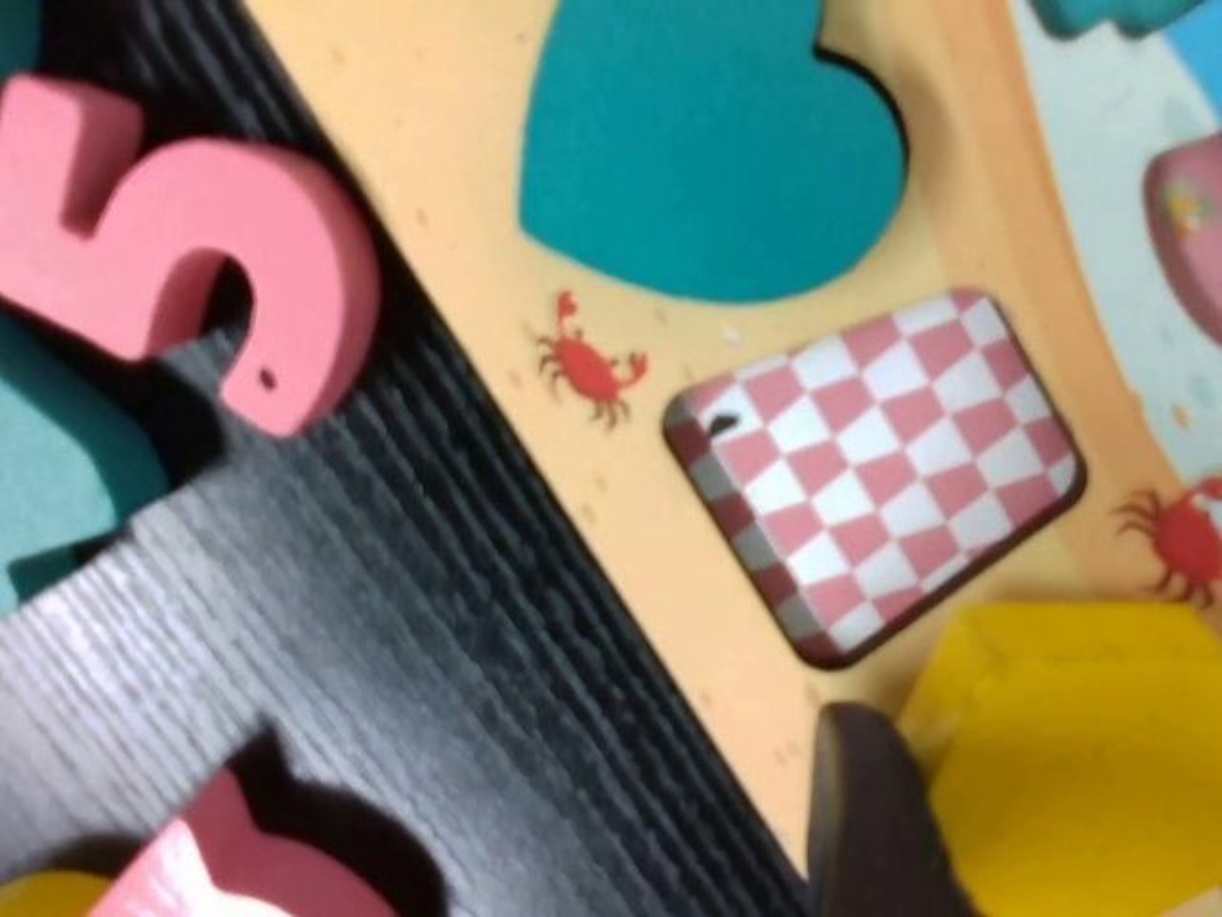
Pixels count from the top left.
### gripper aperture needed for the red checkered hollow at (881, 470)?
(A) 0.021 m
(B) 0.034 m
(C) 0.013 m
(B) 0.034 m

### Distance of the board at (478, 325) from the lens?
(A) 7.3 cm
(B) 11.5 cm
(B) 11.5 cm

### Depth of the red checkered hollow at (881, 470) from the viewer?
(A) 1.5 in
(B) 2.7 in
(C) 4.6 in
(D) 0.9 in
(C) 4.6 in

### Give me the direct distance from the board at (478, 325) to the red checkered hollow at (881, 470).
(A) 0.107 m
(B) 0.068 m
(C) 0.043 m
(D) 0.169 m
(C) 0.043 m

